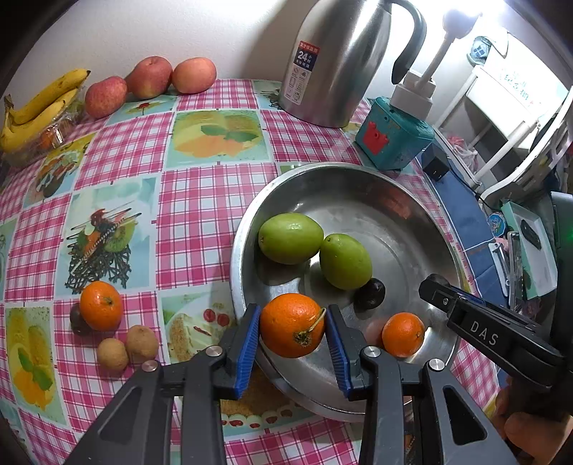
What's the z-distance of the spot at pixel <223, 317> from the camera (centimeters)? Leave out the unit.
15.4

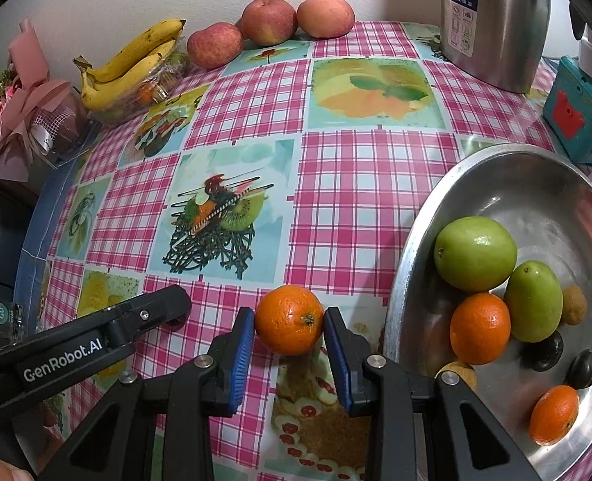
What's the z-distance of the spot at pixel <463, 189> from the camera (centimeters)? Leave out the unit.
11.5

